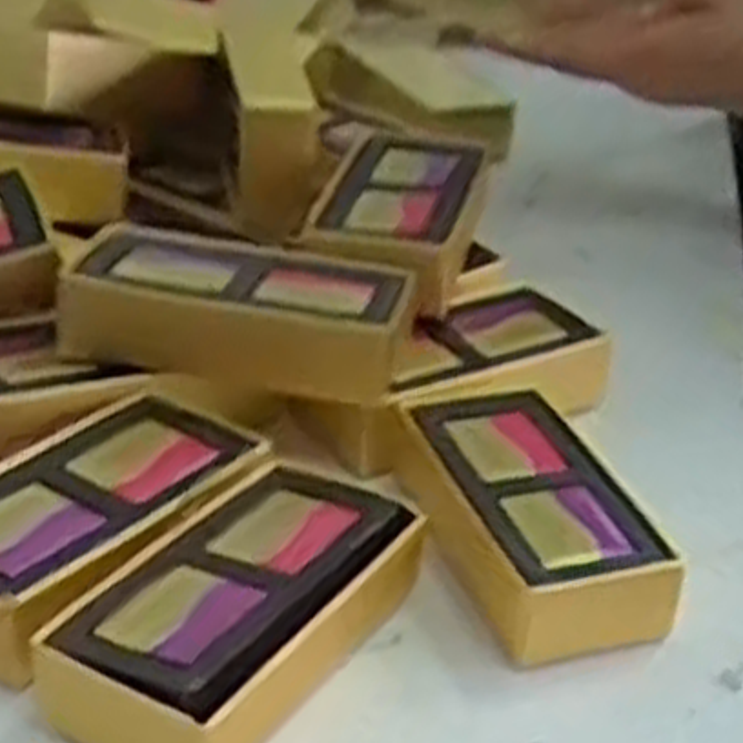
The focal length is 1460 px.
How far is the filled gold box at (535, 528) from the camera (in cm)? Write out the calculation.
Edge pixels: (459, 395), (621, 649)
Actual size ~ 10.1 cm
Size in the image = sqrt((621 - 459)**2 + (649 - 395)**2) = 301 px
Distance from the camera = focal length * actual size / size in the image = 1460 * 10.1 / 301 = 49.0 cm
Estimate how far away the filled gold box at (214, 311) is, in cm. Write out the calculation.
Edge pixels: (58, 284), (405, 341)
Actual size ~ 12.5 cm
Size in the image = sqrt((405 - 58)**2 + (341 - 284)**2) = 352 px
Distance from the camera = focal length * actual size / size in the image = 1460 * 12.5 / 352 = 51.8 cm
